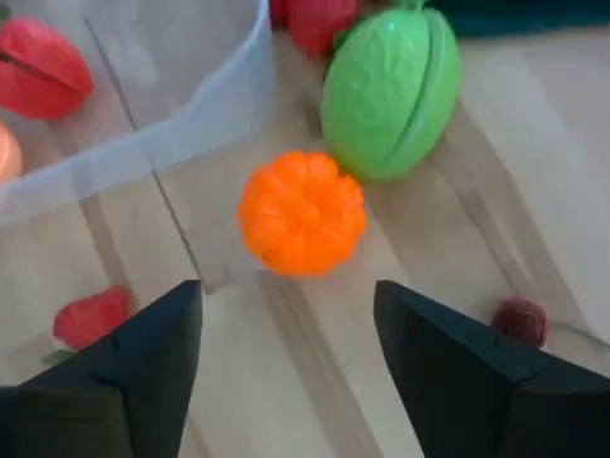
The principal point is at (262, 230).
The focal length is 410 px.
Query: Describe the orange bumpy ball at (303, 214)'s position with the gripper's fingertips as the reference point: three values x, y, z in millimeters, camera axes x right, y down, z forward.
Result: 6, -24, 49
